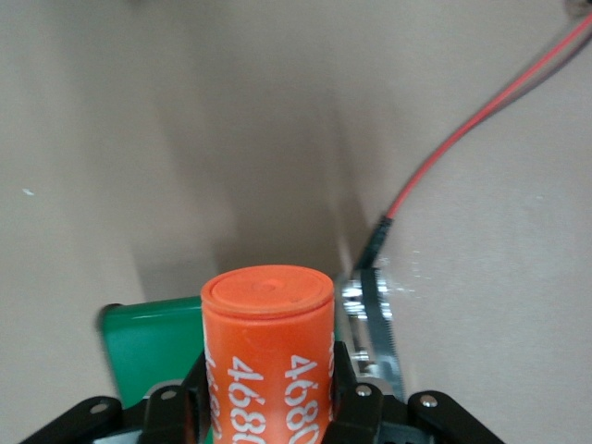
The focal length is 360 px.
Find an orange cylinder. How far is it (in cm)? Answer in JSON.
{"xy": [268, 314], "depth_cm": 10.8}
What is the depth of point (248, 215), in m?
0.261
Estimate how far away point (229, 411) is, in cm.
11.6
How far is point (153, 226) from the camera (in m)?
0.282
